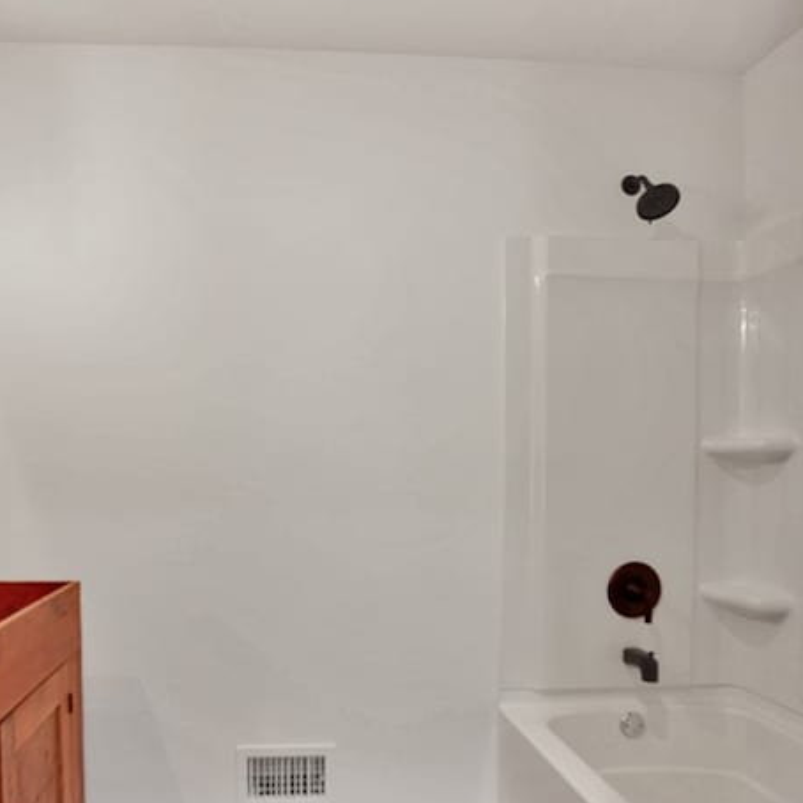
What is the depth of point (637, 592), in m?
2.656
